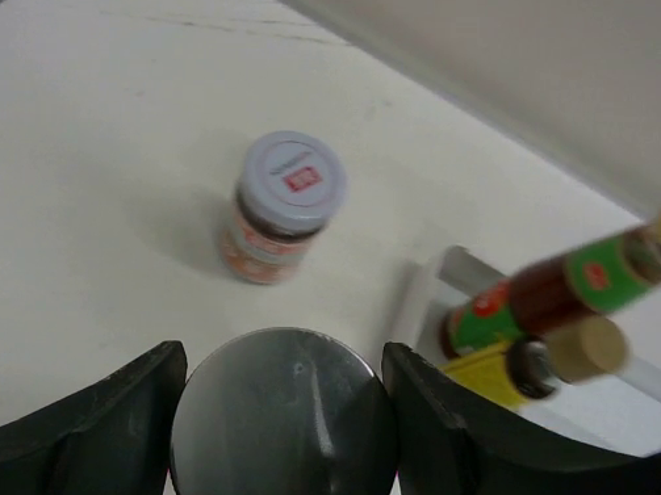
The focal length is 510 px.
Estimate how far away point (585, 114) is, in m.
0.492
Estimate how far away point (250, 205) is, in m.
0.289
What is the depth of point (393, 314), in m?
0.391
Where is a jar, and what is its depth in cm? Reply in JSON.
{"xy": [292, 181], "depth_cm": 29.0}
